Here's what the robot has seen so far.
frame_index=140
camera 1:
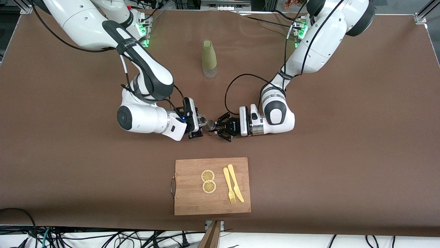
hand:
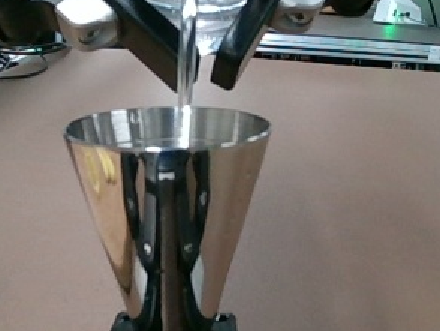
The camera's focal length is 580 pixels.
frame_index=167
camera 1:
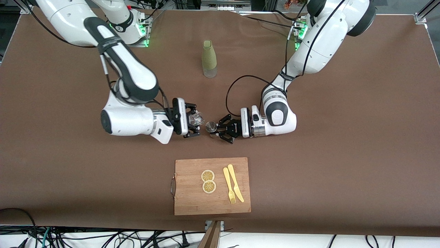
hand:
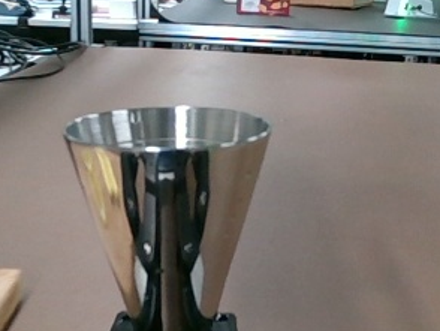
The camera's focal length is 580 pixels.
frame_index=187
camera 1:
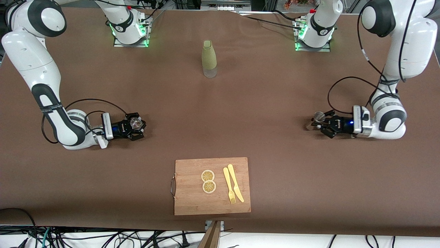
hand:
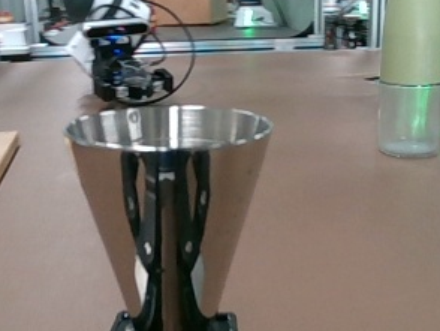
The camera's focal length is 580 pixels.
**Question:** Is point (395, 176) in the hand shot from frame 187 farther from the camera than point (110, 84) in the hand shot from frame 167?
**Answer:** no

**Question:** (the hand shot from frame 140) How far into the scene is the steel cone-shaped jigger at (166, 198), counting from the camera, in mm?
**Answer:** 116 millimetres

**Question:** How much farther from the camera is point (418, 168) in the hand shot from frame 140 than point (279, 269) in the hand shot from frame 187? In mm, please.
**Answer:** 219 millimetres

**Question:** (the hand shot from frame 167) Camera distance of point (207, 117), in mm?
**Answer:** 148 millimetres

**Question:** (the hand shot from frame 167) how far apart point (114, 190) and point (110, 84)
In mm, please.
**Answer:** 852 millimetres

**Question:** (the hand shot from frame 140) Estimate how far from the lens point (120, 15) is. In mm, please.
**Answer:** 192 millimetres

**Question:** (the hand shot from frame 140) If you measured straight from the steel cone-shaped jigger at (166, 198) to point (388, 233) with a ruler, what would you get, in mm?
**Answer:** 384 millimetres

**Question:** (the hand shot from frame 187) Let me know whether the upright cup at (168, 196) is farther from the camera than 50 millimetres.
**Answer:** yes

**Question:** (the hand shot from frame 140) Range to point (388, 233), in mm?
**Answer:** 468 millimetres

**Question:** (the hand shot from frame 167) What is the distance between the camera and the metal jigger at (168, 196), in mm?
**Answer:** 116 millimetres

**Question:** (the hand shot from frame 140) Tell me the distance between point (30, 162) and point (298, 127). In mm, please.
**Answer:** 345 millimetres

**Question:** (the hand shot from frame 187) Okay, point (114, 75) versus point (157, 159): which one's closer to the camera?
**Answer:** point (157, 159)

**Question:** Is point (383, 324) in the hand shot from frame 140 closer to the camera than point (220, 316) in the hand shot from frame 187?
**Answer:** no

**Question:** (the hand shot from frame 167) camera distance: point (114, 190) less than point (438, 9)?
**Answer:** yes

